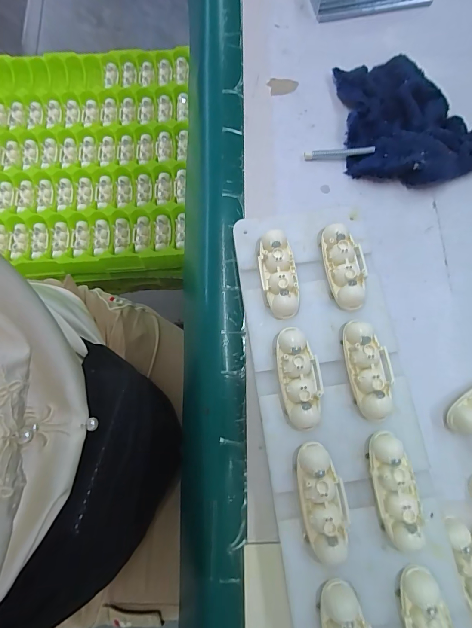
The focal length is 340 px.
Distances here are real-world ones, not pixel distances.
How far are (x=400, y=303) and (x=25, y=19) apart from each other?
2065mm

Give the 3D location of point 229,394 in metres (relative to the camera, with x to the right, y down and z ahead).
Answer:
(-0.004, 0.058, 0.249)

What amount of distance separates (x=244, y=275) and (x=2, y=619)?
0.305 metres

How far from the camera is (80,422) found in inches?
10.56

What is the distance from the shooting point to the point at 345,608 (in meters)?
0.191

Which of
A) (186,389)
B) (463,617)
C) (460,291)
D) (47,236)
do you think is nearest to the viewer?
(463,617)

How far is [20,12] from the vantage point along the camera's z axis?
57.09 inches

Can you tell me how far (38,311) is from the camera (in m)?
0.242

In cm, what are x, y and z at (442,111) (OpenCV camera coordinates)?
(17.5, -17.2, 28.3)

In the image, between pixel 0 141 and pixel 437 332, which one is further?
pixel 0 141

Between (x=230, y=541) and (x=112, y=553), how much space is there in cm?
16.4

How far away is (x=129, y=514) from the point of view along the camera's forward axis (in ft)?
1.114

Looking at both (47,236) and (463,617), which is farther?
(47,236)

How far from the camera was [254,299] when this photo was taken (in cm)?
24.4

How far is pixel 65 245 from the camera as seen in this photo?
1.714 feet

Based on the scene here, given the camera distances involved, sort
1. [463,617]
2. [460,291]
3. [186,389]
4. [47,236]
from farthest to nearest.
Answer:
[47,236], [186,389], [460,291], [463,617]

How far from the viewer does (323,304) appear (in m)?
0.242

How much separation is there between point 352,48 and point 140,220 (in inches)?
13.45

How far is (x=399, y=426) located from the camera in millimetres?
222

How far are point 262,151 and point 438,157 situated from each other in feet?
0.464

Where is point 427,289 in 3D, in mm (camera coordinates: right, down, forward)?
(147, -19, 262)

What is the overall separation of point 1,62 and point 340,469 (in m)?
0.802
